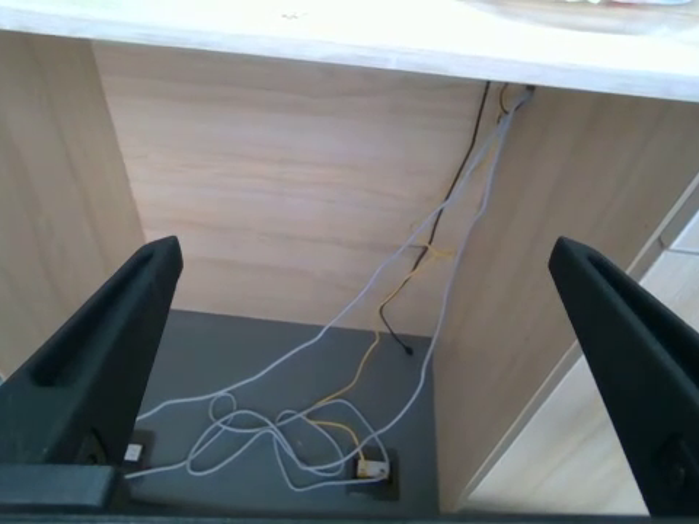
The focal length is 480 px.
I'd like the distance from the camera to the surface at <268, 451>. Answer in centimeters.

Approximately 111.5 centimeters.

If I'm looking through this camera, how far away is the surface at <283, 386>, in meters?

Roughly 1.222 meters from the viewpoint.

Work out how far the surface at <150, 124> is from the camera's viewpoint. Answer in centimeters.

Its depth is about 95.8 centimeters.

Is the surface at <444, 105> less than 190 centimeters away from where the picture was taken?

yes

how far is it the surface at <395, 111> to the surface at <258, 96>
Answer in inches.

Just about 10.1 inches.

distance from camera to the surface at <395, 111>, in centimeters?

Roughly 90.4 centimeters.

